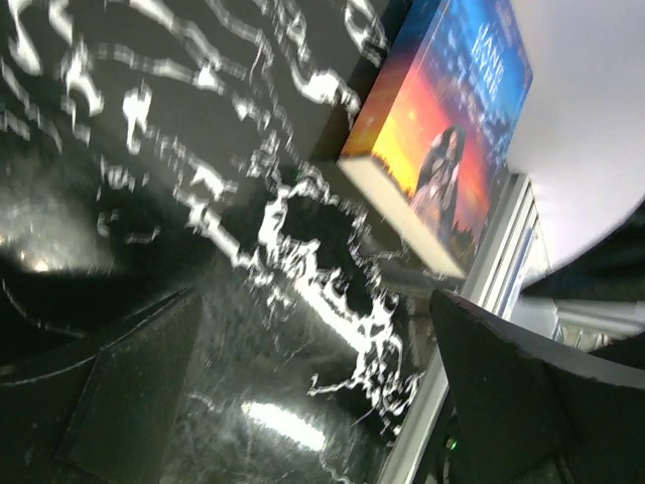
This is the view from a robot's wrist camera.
How far to go forward till I'm level with the book? Answer: 12.4 cm
Is the gripper's aim off the book by no more than 4 cm? Return a boolean. Answer: False
